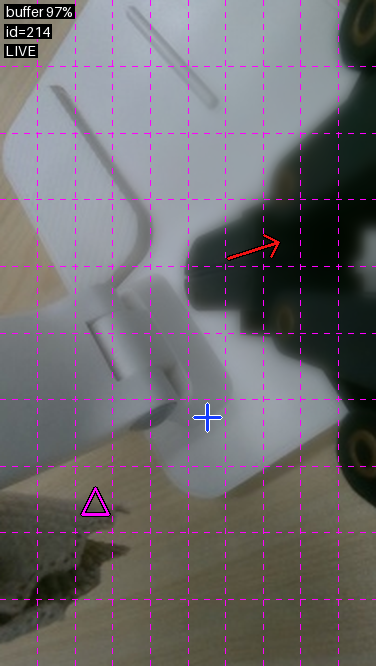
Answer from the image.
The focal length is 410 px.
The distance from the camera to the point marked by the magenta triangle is 0.17 metres.
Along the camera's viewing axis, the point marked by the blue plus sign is 0.12 metres out.
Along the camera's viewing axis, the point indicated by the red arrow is 0.07 metres out.
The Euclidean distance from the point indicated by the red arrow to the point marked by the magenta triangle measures 0.15 metres.
